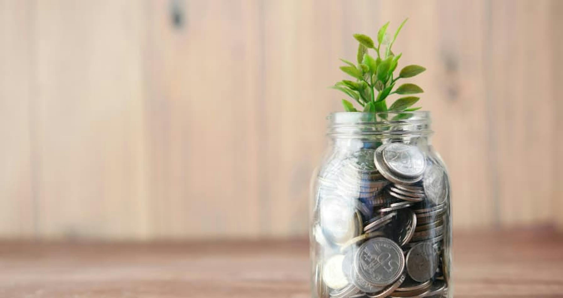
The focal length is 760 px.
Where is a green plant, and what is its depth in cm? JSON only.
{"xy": [378, 76], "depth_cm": 43.3}
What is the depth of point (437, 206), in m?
0.424
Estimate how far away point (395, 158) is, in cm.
41.7
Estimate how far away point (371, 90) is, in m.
0.439
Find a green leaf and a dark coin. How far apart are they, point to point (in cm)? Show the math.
Green leaf: pixel (396, 34), depth ≈ 42.2 cm
Dark coin: pixel (422, 262), depth ≈ 41.4 cm
Difference across the image ≈ 12.5 cm
Depth difference = 42.2 − 41.4 = 0.8 cm
Distance = √(difference across the image² + depth difference²) = √(12.5² + 0.8²) = 12.5 cm
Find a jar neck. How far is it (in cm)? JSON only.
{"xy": [379, 129], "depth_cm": 43.2}
